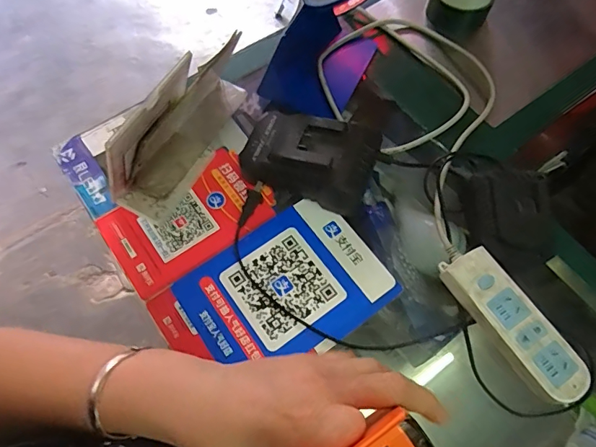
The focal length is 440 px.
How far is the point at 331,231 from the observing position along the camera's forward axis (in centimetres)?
51.6

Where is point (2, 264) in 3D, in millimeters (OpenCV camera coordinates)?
(-961, 133, 1435)

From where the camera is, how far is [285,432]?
227 millimetres

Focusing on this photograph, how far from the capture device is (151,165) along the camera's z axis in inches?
20.35

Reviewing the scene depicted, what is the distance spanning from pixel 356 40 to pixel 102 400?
0.57 m

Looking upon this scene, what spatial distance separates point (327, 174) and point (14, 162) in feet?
5.22

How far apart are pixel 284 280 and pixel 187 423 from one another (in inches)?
10.15

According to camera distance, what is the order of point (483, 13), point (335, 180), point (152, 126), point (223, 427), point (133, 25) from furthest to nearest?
point (133, 25) → point (483, 13) → point (335, 180) → point (152, 126) → point (223, 427)

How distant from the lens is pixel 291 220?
0.52 metres

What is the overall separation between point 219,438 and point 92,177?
404 mm

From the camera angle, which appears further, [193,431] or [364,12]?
[364,12]

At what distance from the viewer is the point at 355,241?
510 millimetres

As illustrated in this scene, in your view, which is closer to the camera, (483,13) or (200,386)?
(200,386)

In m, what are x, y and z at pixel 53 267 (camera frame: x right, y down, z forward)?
(-0.804, 0.146, 1.449)

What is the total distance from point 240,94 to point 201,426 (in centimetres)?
45.2

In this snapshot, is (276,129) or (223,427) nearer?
(223,427)

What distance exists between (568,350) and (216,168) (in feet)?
1.41

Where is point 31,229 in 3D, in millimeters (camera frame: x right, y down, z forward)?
(-895, 21, 1482)

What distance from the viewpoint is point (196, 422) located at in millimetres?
239

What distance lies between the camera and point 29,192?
62.60 inches

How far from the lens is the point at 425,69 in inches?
26.79

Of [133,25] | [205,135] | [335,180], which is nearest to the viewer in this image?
[335,180]

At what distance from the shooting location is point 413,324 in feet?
1.93
